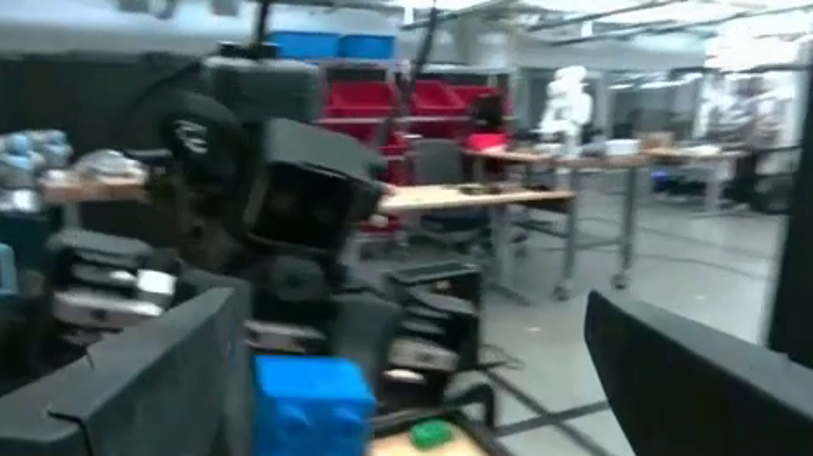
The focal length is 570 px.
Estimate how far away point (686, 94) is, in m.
5.541
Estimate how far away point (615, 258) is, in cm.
493.6
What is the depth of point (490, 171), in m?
4.719
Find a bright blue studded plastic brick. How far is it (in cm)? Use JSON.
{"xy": [315, 408], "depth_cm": 16.3}
